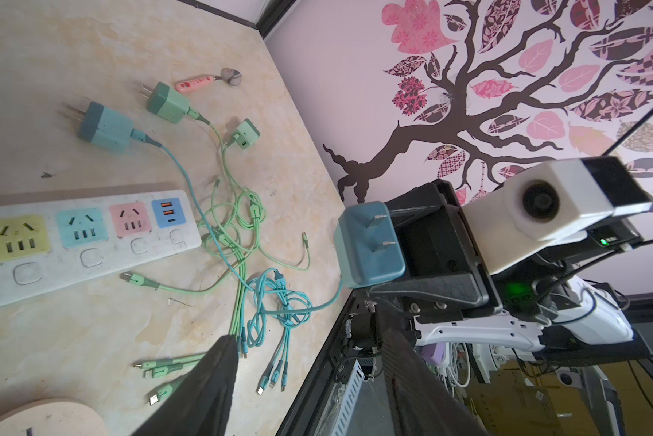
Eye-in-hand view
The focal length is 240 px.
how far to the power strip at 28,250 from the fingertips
Around 26.6 cm.
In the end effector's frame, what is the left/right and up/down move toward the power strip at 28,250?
Left by 24.0 cm, down by 3.6 cm.
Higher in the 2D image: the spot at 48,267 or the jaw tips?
The spot at 48,267.
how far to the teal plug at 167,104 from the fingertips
Around 38.7 cm.
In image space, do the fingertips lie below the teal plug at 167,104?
Yes.
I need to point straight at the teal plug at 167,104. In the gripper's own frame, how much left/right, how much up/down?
Left by 20.5 cm, up by 5.5 cm.
